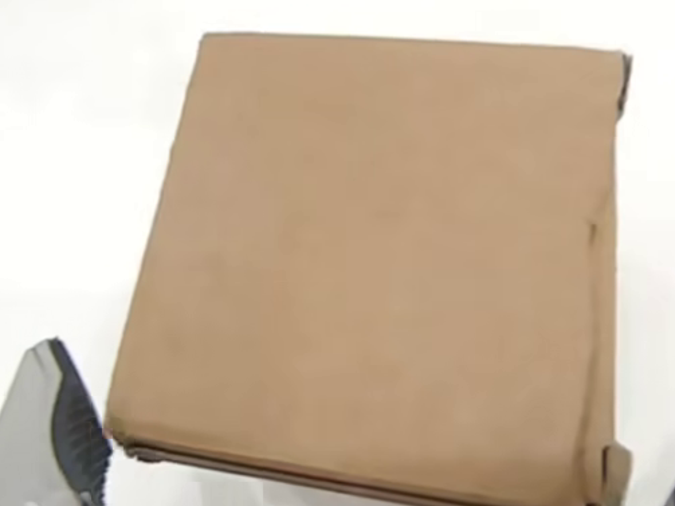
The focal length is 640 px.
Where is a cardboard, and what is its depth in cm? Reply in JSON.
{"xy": [372, 299], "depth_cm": 10.8}
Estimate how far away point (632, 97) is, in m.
0.208
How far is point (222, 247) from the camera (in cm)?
11.2
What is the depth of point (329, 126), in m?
0.116
